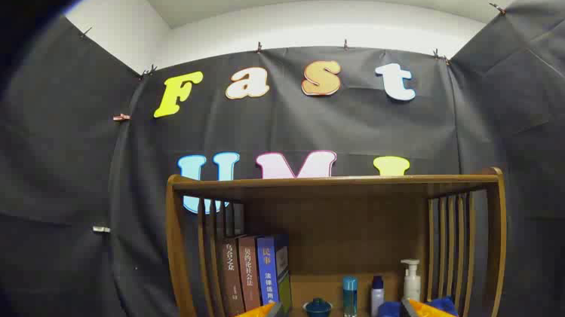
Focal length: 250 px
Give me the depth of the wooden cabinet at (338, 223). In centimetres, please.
~63.9 centimetres.
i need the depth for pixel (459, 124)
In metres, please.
~1.001 metres.
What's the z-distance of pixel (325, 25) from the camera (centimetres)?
~144.3 centimetres.
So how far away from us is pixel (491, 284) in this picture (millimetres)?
~234 millimetres.
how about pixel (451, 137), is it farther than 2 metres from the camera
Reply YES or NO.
NO.
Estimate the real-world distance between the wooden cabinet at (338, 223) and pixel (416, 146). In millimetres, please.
~634 millimetres.
